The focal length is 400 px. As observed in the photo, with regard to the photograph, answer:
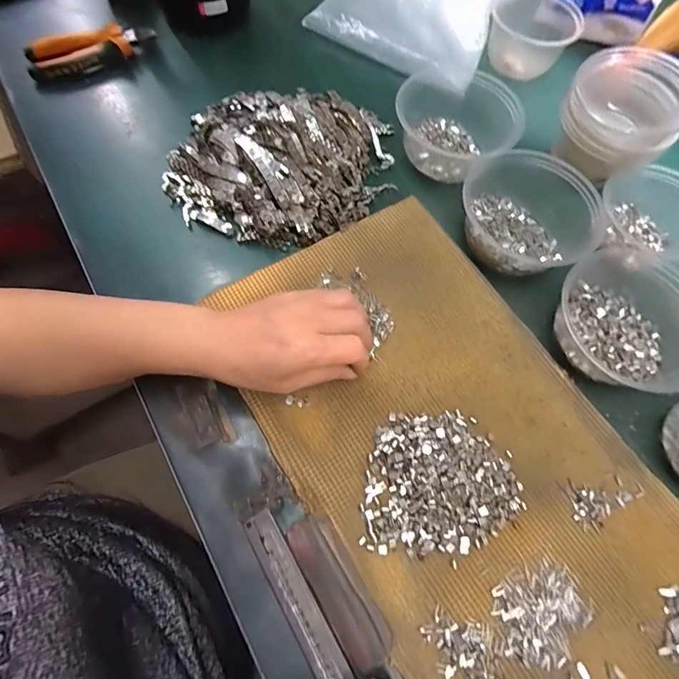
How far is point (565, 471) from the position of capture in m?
0.34

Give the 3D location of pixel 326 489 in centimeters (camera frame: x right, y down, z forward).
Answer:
(-1.0, 12.0, 32.4)

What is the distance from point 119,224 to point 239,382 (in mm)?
248

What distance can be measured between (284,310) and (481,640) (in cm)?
27.7

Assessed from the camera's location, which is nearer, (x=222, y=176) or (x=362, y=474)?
(x=362, y=474)

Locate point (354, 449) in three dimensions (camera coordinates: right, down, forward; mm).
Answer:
(12, 92, 338)

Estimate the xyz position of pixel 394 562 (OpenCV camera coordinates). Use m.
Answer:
(0.042, 0.169, 0.308)

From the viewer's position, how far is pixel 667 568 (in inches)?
12.57

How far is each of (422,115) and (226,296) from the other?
31.1 cm

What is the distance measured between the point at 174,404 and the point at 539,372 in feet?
1.09

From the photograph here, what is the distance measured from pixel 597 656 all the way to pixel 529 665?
2.09 inches

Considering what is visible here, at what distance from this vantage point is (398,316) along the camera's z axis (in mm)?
389

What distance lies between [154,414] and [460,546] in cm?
27.0

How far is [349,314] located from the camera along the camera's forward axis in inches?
12.22

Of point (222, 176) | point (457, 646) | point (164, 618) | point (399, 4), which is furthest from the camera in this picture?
point (399, 4)

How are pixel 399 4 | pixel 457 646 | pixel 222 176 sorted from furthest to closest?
pixel 399 4, pixel 222 176, pixel 457 646

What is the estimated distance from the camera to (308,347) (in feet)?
0.94

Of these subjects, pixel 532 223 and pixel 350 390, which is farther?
pixel 532 223

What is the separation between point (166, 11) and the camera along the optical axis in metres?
0.49

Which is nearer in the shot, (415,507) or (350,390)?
(415,507)

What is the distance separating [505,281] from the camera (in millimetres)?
432

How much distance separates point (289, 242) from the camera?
1.379 ft

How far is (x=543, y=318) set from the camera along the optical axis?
1.375 feet
